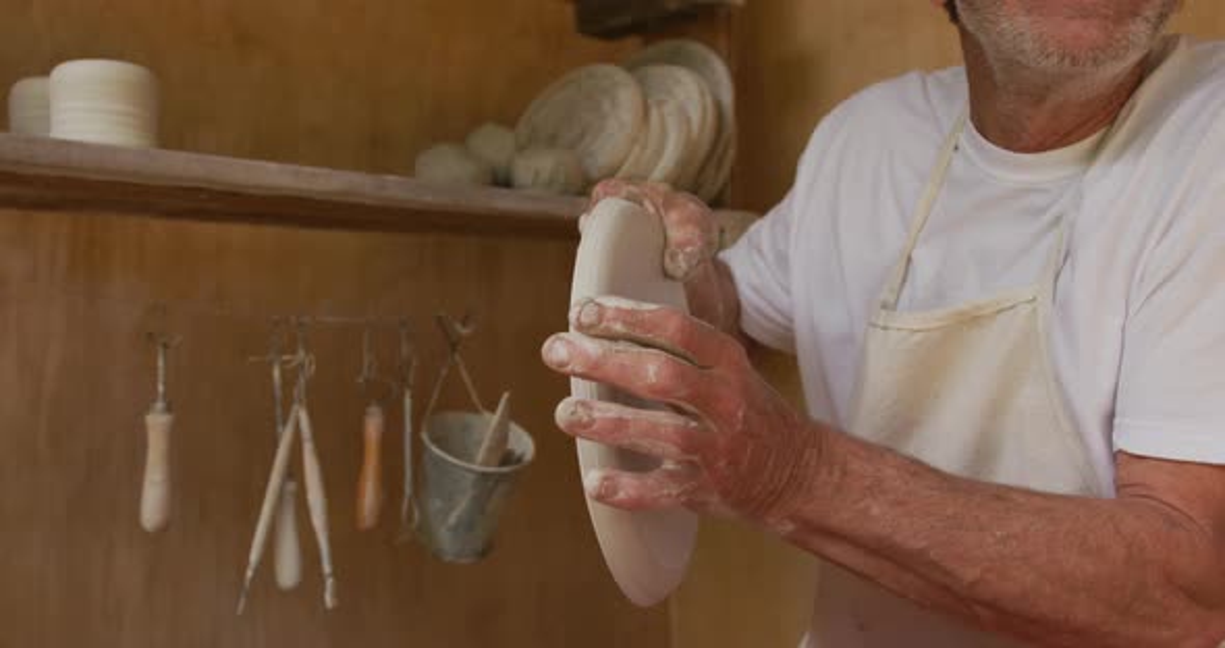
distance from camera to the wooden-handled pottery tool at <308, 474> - 1.89m.
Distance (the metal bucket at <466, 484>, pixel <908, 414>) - 0.51m.
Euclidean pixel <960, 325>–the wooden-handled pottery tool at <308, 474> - 0.71m.
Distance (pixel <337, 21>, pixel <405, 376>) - 0.41m.
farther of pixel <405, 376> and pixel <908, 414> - Pixel <405, 376>.
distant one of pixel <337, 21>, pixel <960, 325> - Pixel <337, 21>.
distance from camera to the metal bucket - 1.88m.
